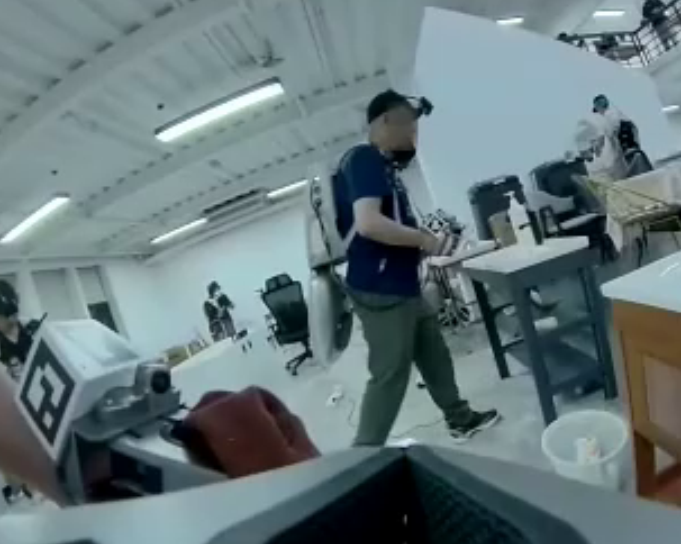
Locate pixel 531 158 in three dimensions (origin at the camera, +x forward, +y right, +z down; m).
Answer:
(3.376, 2.117, -1.333)

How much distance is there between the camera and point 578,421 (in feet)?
2.986

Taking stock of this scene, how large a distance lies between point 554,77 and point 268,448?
488.1cm

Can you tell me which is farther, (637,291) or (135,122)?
(135,122)

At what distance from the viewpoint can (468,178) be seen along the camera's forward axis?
3.459 meters

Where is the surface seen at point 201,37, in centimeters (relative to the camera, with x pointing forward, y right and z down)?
(229.0, -110.6, -174.6)

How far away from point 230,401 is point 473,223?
3582mm

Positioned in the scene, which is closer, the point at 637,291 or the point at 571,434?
the point at 637,291

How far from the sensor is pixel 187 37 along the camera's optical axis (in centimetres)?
205.0

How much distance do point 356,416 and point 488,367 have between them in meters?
1.018

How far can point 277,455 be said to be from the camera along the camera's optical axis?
0.626 ft

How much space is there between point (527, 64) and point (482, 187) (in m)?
1.906

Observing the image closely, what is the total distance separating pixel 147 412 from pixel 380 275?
47.63 inches

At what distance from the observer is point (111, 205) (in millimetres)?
4293

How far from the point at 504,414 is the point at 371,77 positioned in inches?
149.96

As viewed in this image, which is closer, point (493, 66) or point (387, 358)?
point (387, 358)

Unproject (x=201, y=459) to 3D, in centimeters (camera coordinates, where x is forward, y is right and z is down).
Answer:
(19.6, -9.1, 11.5)

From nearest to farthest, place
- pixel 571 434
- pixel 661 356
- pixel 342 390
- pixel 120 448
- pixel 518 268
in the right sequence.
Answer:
pixel 120 448
pixel 661 356
pixel 571 434
pixel 518 268
pixel 342 390

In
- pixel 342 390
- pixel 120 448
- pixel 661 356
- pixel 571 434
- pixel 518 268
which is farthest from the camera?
pixel 342 390

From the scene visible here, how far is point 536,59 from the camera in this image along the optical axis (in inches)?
135.44

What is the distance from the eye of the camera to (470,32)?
352.5cm

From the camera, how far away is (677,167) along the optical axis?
1.088 meters

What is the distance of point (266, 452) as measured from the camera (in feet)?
0.627
